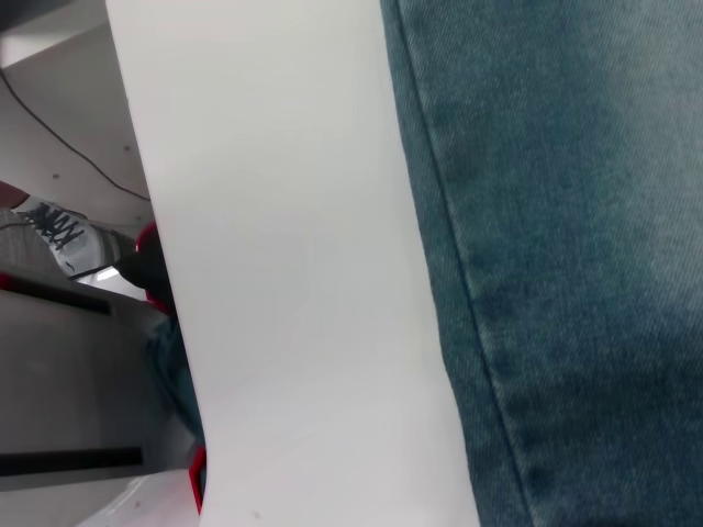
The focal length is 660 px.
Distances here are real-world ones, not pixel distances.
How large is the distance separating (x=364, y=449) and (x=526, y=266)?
7.7 centimetres

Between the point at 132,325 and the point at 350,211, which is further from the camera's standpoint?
the point at 132,325

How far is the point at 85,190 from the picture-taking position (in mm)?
794

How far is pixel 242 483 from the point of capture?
0.222 m

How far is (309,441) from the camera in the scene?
0.218 m

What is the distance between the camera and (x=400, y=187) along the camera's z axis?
0.227 m

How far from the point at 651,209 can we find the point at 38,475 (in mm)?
431

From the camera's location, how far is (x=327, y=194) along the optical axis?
234 millimetres

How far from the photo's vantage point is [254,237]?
0.788 feet

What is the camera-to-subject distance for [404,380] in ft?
0.696

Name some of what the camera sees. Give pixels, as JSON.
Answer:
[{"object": "stitched hem", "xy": [473, 320]}]

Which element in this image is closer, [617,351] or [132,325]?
[617,351]

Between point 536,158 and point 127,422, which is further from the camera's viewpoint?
point 127,422

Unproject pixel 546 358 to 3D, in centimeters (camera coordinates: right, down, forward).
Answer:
(5.5, 2.7, 19.5)

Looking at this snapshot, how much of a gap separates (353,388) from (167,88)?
0.142m

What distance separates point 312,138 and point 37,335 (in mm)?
389

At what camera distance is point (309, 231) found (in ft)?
0.767

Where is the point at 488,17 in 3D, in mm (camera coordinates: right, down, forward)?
(42, -82, 220)
